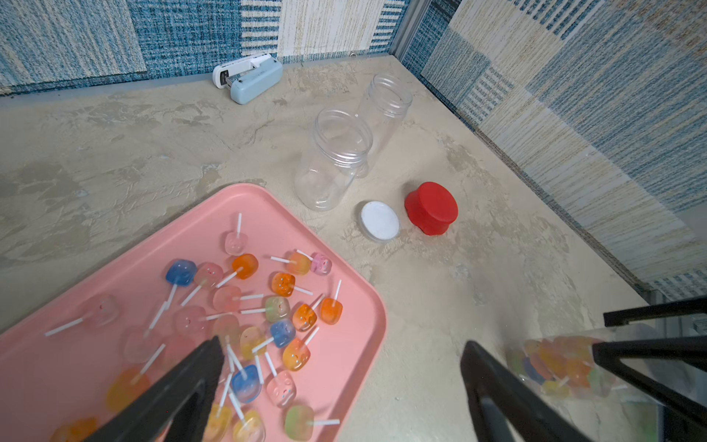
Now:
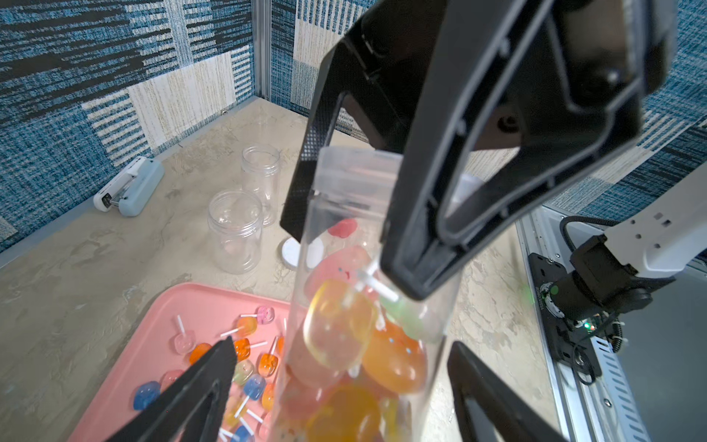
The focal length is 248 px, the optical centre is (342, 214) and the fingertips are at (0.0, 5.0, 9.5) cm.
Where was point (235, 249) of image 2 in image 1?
[317, 182]
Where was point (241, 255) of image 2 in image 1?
[319, 191]
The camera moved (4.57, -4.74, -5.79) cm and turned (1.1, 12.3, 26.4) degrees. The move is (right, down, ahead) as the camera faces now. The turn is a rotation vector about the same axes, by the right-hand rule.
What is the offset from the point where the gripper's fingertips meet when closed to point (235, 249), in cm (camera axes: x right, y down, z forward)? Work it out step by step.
Same point in image 1: (317, 182)
Lens distortion: small, but non-square pixels can throw off triangulation
Depth by eye ~ 31.2 cm
Right of the camera ~ -13.4 cm
Down from the camera ~ 4.1 cm
Offset = (right, down, depth) - fingertips = (-13.4, 4.1, 31.2) - (0.0, 5.0, 9.5) = (-13.4, -0.9, 21.7) cm
Between the fingers? no
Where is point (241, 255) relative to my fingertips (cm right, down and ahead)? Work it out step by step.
Same point in image 1: (319, 191)
Lens distortion: small, but non-square pixels can throw off triangulation
Depth by eye ~ 32.3 cm
Right of the camera ~ -13.1 cm
Down from the camera ~ 5.0 cm
Offset = (right, down, depth) - fingertips = (-13.1, 5.0, 32.3) - (0.0, 5.0, 9.5) = (-13.1, 0.0, 22.8) cm
Between the fingers? no
